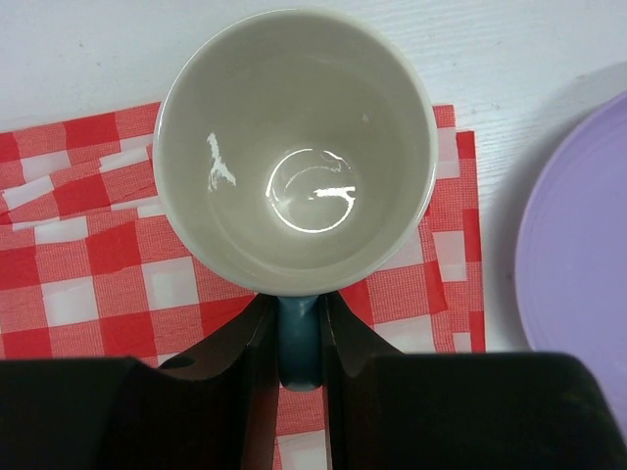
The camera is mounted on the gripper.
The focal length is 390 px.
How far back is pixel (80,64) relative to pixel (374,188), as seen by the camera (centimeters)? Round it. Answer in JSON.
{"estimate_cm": 9}
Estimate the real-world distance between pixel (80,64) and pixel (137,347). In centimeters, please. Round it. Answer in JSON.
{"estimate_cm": 17}
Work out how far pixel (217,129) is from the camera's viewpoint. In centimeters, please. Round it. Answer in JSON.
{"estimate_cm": 13}
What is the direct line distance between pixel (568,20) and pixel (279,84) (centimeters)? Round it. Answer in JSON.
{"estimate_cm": 19}
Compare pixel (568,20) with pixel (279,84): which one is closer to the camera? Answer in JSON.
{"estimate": "pixel (279,84)"}
